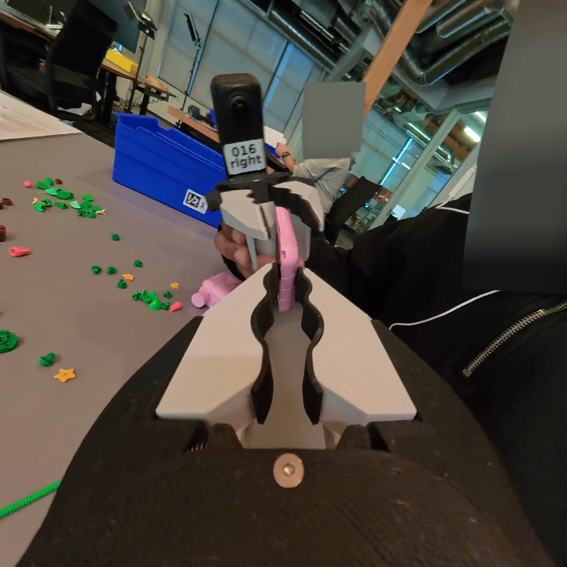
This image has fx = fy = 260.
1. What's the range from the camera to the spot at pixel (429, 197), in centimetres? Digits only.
459.6
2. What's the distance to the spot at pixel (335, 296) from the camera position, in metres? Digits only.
0.106
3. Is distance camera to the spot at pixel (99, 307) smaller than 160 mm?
No
